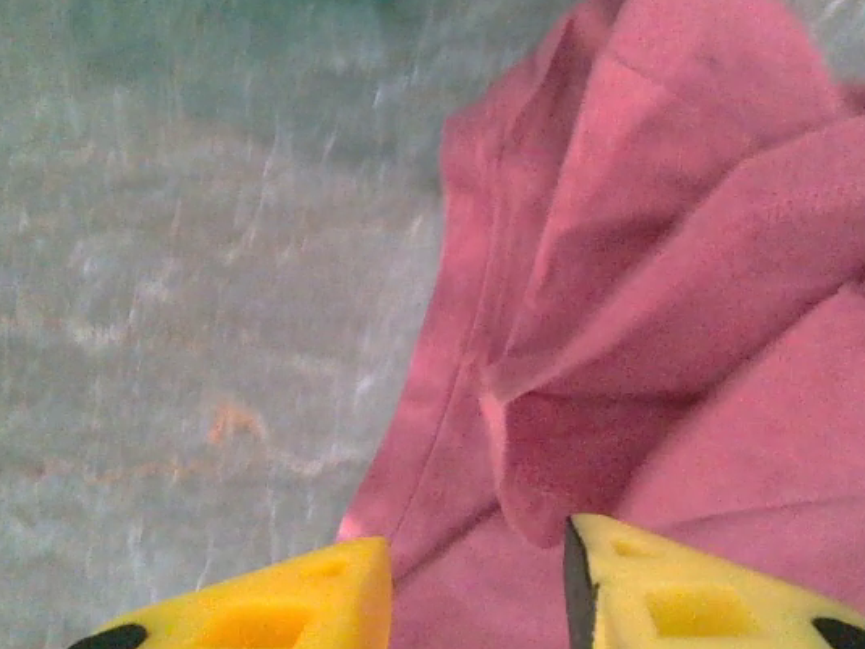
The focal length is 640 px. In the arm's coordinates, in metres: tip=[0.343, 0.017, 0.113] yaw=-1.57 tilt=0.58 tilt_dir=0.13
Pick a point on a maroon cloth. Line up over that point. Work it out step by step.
Maroon cloth: at (707, 330)
Going straight down, the gripper lands at: (505, 477)
Gap right in the picture ~ 0.058 m
Gap up in the picture ~ 0.040 m
Picture right, in the arm's axes = (cos(yaw), sin(yaw)) = (cos(-1.57), sin(-1.57)) = (0.001, -1.000)
Picture up, in the arm's axes = (-sin(yaw), cos(yaw)) = (1.000, 0.001)
Move = gap right * picture right + gap up * picture up = 0.058 * (0.001, -1.000) + 0.040 * (1.000, 0.001) = (0.040, -0.058) m
New position = tip + move = (0.343, 0.017) + (0.040, -0.058) = (0.383, -0.041) m
Length of the move = sqrt(0.040**2 + (-0.058)**2) = 0.070 m
Lined up to begin with (within 0.02 m)? 0.070 >= 0.02, so no
